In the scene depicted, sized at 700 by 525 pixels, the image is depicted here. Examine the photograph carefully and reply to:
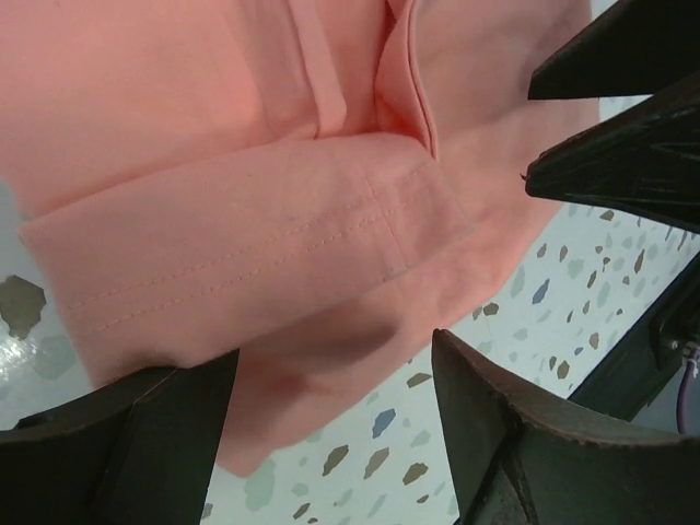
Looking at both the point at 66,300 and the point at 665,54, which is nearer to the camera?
the point at 66,300

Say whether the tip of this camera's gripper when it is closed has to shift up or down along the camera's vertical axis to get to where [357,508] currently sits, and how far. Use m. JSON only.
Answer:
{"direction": "down", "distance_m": 0.115}

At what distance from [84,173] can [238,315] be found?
6.0cm

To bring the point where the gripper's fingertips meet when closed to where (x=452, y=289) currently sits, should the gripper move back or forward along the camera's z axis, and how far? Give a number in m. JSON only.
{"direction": "forward", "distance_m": 0.033}

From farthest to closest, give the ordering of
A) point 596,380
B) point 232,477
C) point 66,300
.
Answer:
point 596,380
point 232,477
point 66,300

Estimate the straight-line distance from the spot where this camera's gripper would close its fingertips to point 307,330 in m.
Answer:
0.009

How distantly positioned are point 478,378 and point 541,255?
196mm

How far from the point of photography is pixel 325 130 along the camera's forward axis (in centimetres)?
14.0

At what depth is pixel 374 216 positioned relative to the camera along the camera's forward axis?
0.123 metres

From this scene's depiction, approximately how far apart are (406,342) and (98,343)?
0.107 metres

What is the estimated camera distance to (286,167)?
0.122 metres

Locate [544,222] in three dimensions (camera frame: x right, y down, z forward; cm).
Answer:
(8.9, -2.1, 20.3)

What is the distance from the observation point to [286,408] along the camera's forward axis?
0.151 metres

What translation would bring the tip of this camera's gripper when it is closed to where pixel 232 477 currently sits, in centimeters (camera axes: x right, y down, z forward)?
(-4.8, 7.0, 4.2)

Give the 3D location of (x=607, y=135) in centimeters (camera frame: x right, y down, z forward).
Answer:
(6.9, -3.6, 11.7)

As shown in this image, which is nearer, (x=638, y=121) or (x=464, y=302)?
(x=638, y=121)

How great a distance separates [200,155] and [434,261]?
98 millimetres

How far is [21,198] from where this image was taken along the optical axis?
0.115 meters

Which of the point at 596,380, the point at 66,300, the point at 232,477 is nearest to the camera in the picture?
the point at 66,300

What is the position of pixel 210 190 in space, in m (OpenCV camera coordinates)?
(-0.039, -0.020, 0.113)

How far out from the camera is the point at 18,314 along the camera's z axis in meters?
0.129

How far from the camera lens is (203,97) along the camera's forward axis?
0.440 ft

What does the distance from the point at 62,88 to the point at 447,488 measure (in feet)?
0.984

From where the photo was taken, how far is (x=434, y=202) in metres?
0.127

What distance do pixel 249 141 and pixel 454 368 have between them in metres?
0.097

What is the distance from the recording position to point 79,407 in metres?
0.079
